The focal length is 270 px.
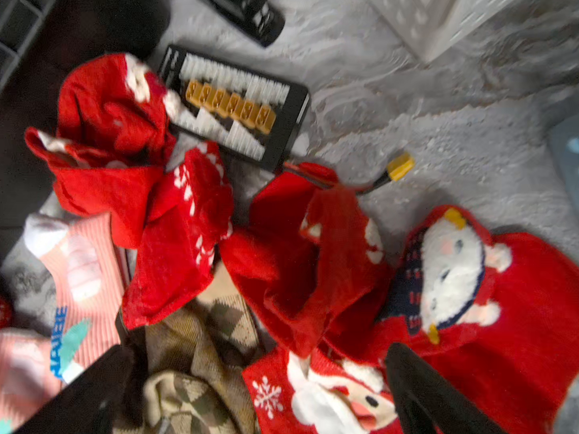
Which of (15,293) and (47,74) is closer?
(47,74)

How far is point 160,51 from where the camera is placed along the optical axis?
253 mm

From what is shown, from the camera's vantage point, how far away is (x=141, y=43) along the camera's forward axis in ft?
0.79

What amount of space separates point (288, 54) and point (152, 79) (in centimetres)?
11.6

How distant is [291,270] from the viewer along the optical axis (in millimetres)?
171

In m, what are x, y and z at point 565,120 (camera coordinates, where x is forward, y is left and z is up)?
(0.174, -0.160, 0.053)

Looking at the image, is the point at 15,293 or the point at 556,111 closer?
the point at 556,111

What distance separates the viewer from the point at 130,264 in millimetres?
258

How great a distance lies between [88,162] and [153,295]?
0.362 ft

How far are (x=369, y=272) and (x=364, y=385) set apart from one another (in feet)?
0.22

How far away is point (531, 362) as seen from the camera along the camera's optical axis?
180 millimetres

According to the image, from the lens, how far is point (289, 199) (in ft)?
0.71

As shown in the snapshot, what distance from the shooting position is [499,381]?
0.583 feet

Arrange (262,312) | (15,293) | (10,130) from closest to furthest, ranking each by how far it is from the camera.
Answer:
(262,312)
(10,130)
(15,293)

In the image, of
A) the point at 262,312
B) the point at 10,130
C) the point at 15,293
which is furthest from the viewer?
the point at 15,293

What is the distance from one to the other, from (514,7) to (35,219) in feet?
1.41

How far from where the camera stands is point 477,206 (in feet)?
0.64

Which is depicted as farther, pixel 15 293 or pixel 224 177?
pixel 15 293

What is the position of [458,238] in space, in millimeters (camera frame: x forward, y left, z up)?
(160, -92, -11)

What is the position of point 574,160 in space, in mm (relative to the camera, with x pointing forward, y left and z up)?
(170, -160, 30)

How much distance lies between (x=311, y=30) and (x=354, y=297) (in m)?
0.20

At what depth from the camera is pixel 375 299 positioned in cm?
18.7

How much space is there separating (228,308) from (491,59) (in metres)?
0.25
